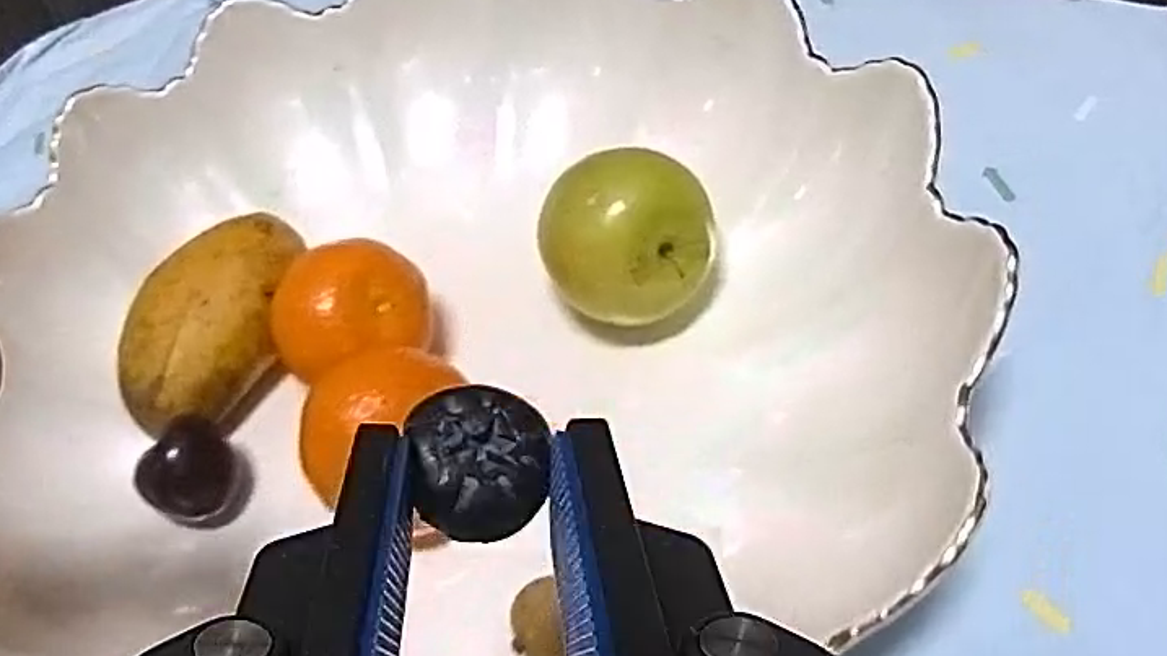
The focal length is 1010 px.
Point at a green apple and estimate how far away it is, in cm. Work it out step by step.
Location: (629, 223)
Edge pixels: (626, 147), (626, 326)
Size in pixels = 326 - 147 = 179 px
Actual size ≈ 4.7 cm
Distance = focal length * actual size / size in pixels = 1010 * 4.7 / 179 = 26.5 cm
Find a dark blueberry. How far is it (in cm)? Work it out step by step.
Location: (476, 445)
Edge pixels: (478, 386), (478, 541)
Size in pixels = 541 - 386 = 155 px
Actual size ≈ 2.0 cm
Distance = focal length * actual size / size in pixels = 1010 * 2.0 / 155 = 13.0 cm
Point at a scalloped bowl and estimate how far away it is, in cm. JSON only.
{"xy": [801, 422], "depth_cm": 23.9}
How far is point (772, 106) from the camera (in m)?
0.279
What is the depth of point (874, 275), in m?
0.239
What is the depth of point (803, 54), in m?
0.271
